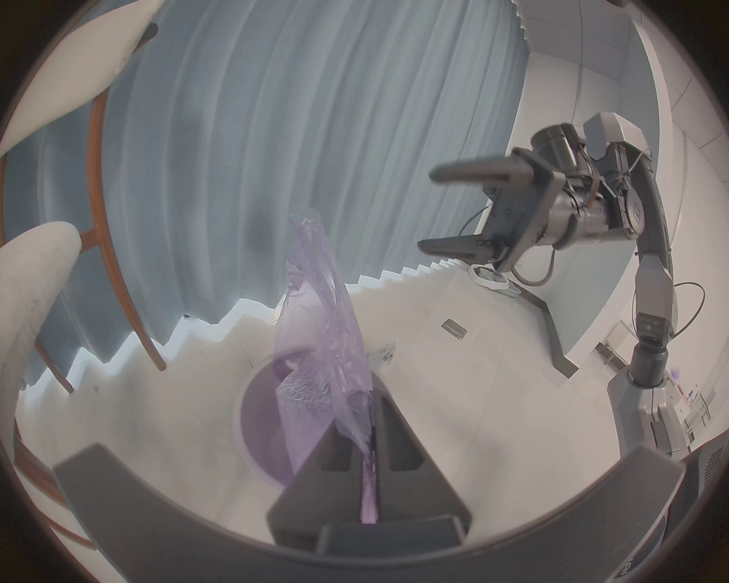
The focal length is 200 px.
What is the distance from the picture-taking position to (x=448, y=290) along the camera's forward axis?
4.500ft

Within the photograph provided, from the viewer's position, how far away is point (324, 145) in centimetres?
54.0

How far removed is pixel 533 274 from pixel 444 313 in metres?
1.552

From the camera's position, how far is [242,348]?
55.4cm

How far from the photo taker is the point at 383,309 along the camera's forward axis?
93.3 cm

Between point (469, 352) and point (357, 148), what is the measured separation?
3.042 feet

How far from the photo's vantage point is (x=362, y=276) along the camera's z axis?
1.150 m

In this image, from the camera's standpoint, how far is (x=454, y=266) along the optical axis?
78.21 inches

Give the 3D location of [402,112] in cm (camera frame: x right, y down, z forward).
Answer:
(14.2, -66.4, 56.7)

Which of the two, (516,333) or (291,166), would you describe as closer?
(291,166)

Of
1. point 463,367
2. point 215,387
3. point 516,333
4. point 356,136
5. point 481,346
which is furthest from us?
point 516,333

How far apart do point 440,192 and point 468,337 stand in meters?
0.861

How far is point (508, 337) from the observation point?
1.028 meters

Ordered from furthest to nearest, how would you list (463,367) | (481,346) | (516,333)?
(516,333), (481,346), (463,367)

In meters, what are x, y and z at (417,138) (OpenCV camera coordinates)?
(0.236, -0.667, 0.712)

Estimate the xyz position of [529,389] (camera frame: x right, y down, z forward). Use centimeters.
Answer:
(76.6, 45.2, 68.0)

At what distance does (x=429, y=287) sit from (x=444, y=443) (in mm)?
1005

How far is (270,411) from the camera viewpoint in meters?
0.303

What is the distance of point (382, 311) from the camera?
0.919m

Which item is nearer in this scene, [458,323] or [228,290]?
[228,290]

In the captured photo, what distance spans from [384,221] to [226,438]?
981 millimetres

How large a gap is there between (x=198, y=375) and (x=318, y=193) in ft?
2.233

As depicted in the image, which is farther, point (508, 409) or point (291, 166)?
point (508, 409)
